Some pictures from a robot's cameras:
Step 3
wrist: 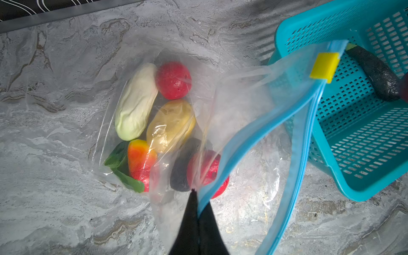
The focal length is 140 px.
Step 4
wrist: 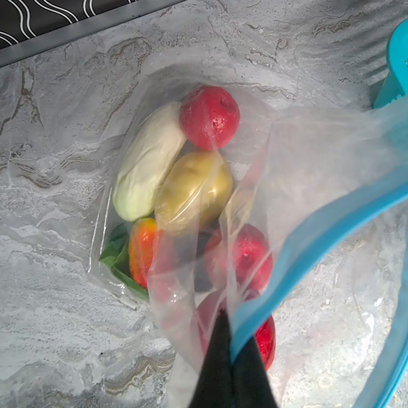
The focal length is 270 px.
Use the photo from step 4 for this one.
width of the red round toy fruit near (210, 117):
6.1 cm
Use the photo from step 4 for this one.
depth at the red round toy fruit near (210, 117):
26.4 cm
